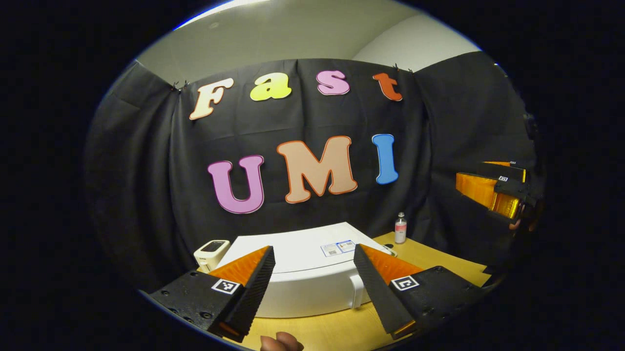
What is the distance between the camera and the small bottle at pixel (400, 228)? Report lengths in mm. 622mm
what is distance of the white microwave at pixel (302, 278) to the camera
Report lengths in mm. 229mm
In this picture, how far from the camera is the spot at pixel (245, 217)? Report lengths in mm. 693mm
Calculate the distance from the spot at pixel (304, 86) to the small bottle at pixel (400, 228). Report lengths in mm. 996mm
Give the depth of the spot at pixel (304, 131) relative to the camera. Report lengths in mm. 741mm
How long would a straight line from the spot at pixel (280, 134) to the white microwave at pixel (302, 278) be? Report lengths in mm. 681mm
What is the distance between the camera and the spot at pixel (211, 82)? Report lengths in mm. 673mm
